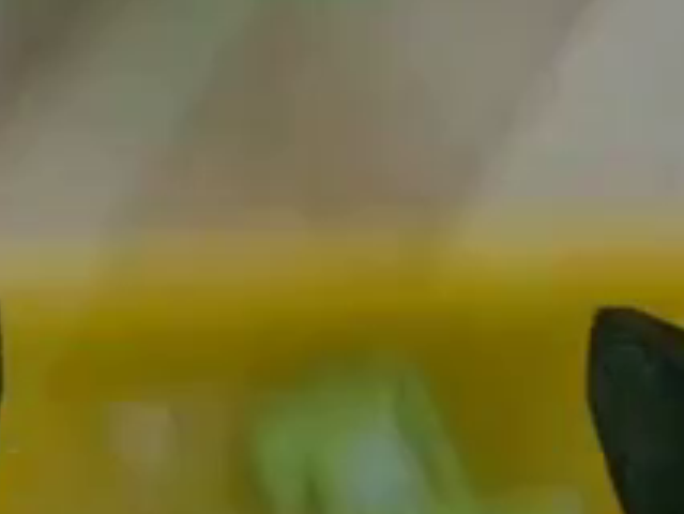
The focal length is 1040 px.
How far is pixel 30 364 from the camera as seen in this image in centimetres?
16.5

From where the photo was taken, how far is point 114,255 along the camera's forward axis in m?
0.166

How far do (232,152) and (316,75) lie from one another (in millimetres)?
18

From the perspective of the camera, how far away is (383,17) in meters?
0.163

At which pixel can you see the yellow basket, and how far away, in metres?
(451,268), 0.168 metres

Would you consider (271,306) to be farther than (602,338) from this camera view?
Yes

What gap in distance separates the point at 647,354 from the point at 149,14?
9.6cm

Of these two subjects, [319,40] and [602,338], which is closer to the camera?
[602,338]

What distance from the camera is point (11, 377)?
16.5 centimetres

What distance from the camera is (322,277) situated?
0.167 metres

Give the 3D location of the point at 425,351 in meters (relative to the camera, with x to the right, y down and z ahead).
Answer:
(0.012, 0.015, 0.169)

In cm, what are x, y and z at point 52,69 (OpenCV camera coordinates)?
(-4.6, -3.0, 16.1)

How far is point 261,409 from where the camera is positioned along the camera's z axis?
0.168 meters

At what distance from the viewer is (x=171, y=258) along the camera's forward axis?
166 mm

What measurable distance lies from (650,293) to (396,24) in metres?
0.057

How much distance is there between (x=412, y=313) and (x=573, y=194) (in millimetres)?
31

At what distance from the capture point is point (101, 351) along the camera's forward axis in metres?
0.165
